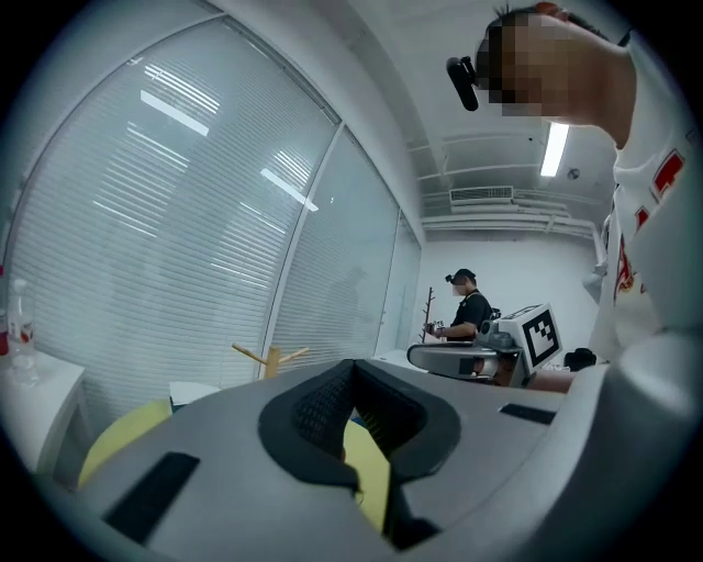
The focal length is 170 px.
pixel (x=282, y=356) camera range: 724 mm
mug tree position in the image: (x=270, y=356)
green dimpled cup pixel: no green dimpled cup in view
